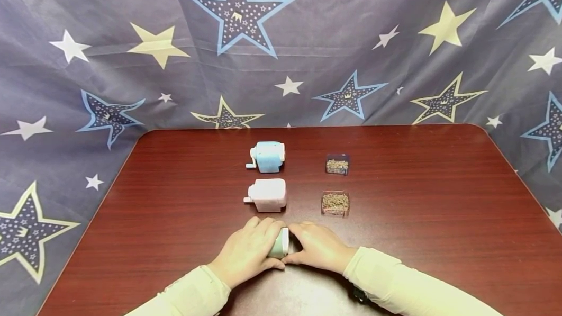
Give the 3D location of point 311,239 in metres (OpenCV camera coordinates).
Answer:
(0.052, 0.153, 0.439)

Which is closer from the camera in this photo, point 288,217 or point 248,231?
point 248,231

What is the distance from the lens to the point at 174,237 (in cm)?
56.8

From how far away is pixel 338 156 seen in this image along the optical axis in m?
0.661

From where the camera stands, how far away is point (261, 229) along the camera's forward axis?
45.2cm

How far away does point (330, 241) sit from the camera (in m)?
0.436

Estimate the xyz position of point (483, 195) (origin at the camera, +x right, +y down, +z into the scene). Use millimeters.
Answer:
(475, 99, 565)

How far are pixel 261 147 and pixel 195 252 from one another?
0.277 meters

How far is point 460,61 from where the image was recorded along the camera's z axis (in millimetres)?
538

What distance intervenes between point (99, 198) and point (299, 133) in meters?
0.528

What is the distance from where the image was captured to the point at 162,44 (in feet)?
1.789

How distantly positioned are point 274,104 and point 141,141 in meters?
0.416

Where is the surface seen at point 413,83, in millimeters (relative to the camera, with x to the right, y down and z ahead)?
(323, -201, 592)

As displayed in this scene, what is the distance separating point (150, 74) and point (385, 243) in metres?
0.667

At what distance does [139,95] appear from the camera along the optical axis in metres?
0.663

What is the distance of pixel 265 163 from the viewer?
0.622 meters

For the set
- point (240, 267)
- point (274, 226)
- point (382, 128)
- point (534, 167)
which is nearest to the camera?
point (240, 267)

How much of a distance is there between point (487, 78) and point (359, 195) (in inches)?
18.01

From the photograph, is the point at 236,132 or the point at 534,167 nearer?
the point at 534,167

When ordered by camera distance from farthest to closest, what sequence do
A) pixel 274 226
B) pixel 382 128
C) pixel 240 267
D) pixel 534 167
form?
pixel 382 128, pixel 534 167, pixel 274 226, pixel 240 267

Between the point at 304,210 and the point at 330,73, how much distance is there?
1.146ft

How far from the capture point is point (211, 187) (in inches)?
25.43

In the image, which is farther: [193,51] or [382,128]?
[382,128]
